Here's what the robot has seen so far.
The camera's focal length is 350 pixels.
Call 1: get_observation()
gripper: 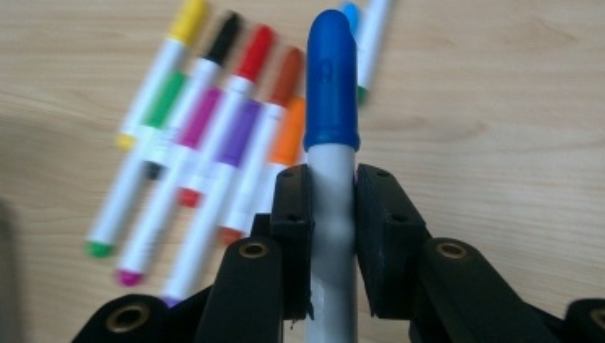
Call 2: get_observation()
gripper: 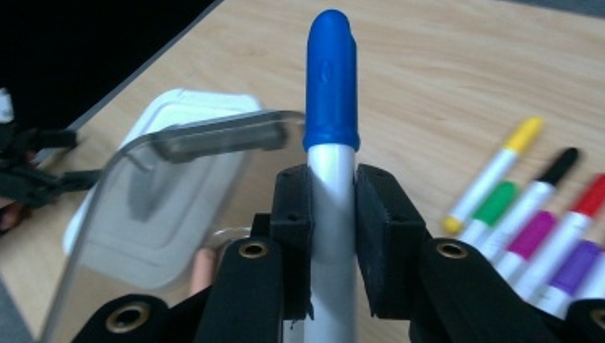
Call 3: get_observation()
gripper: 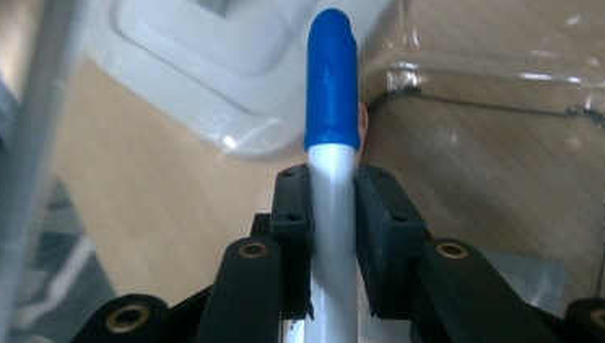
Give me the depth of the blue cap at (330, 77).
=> 0.112 m
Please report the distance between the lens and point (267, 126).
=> 0.175 m
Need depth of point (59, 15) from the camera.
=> 0.232 m
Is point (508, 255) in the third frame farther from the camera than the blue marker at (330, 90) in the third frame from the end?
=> yes
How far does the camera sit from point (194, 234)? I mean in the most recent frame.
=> 0.188 m
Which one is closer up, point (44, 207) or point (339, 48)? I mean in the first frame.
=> point (339, 48)
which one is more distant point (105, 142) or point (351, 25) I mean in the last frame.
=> point (105, 142)
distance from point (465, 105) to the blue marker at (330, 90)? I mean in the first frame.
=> 0.130 m
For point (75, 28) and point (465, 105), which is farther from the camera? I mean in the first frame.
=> point (75, 28)
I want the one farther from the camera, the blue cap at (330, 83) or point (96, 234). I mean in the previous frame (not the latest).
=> point (96, 234)
